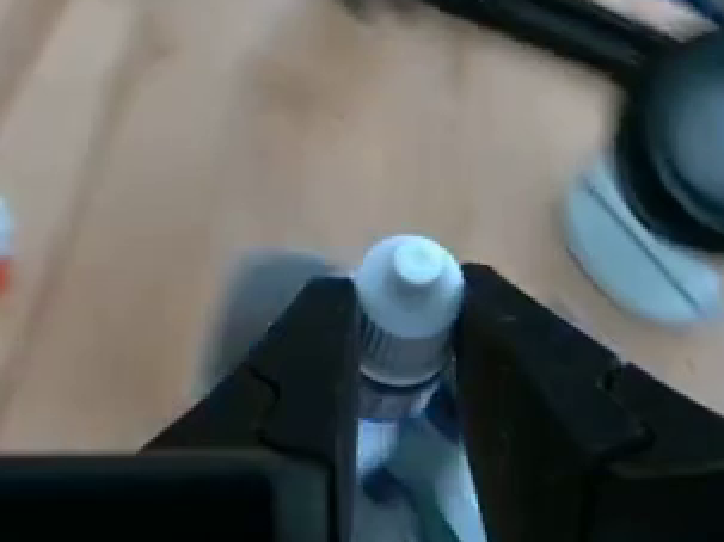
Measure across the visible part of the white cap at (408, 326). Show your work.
True span ~ 1.9 cm
Edges: (408, 237), (408, 385)
Apparent span = 385 - 237 = 148 px
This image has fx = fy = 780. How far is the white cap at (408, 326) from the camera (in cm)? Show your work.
Distance = focal length * true span / apparent span = 780 * 1.9 / 148 = 10.0 cm
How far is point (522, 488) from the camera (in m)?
0.073
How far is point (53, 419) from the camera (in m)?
0.269
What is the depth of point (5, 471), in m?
0.036
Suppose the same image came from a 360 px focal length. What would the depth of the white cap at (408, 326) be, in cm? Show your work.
Distance = focal length * true span / apparent span = 360 * 1.9 / 148 = 4.6 cm
